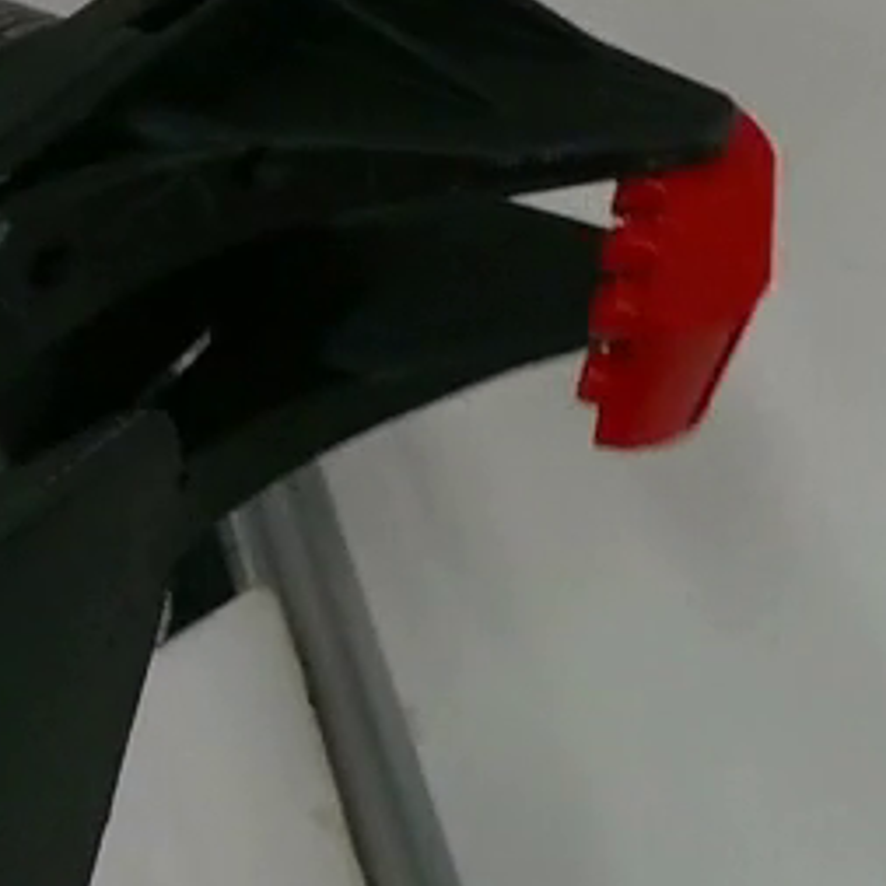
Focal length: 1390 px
Input: Pick the nearer of the red lego and the grey metal rail.
[A] the grey metal rail
[B] the red lego
Output: B
Input: What's the minimum gripper opening that fits around the red lego?
[A] 2.5 cm
[B] 0.4 cm
[C] 1.4 cm
[D] 0.8 cm
Output: A
Input: How much does the red lego measure along its longest side?
[A] 4.8 cm
[B] 2.9 cm
[C] 1.8 cm
Output: A
